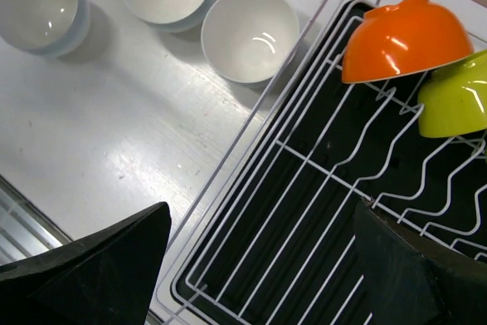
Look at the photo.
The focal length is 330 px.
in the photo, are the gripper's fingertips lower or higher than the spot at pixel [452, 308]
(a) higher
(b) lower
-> a
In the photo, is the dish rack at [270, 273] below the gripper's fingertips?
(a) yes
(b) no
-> a
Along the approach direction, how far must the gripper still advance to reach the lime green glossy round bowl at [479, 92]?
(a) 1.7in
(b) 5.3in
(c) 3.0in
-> b
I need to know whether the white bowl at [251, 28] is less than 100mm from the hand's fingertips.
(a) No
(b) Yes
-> a
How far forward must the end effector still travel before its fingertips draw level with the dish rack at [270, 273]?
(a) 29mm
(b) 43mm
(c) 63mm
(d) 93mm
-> c
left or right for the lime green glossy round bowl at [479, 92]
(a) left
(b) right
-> b
